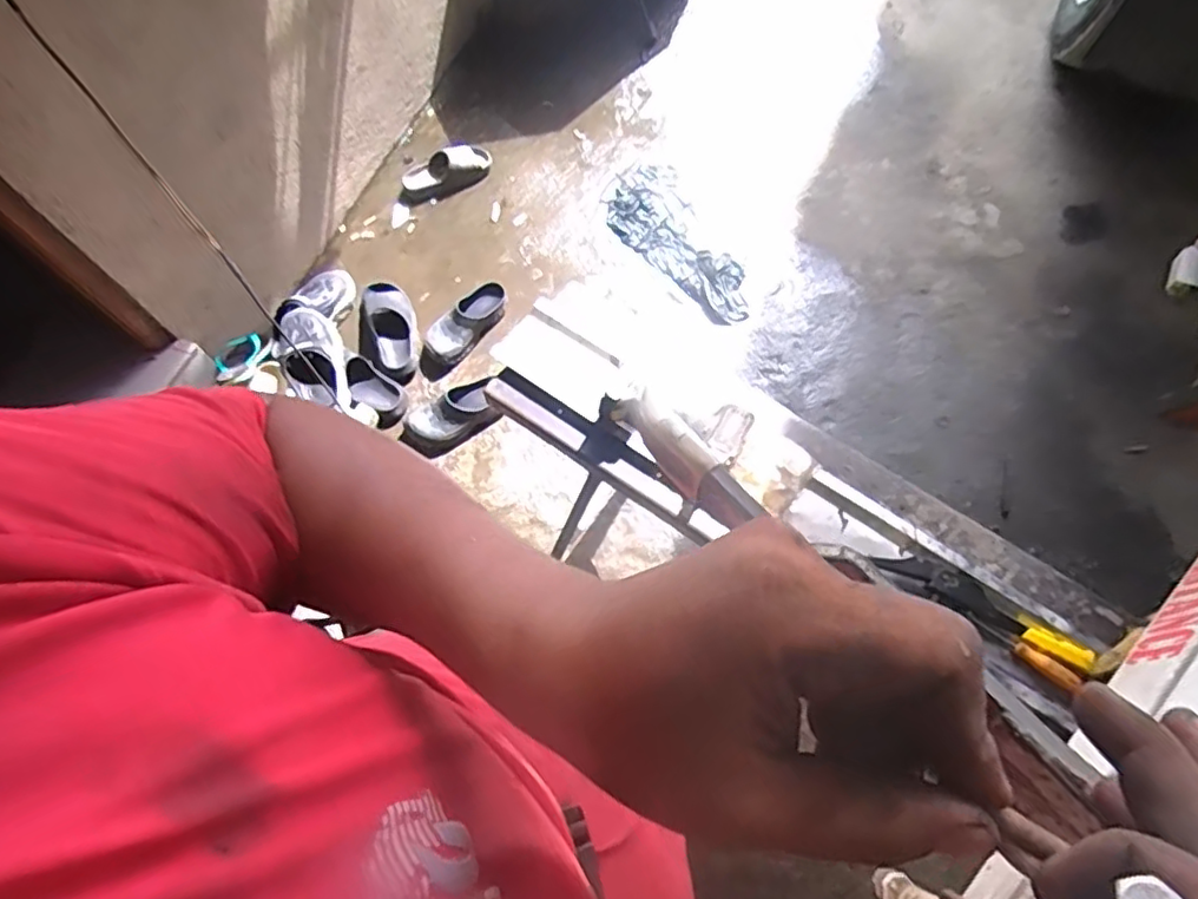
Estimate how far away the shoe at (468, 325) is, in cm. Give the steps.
Opposite edges: (421, 368), (502, 286)
Physical size across the view ≈ 29.5 cm
Apparent size = √((502 - 421)² + (368 - 286)²) = 115 px
Focal length ≈ 690 px
Distance from the camera = focal length × physical size / apparent size = 690 × 29.5 / 115 = 177.0 cm
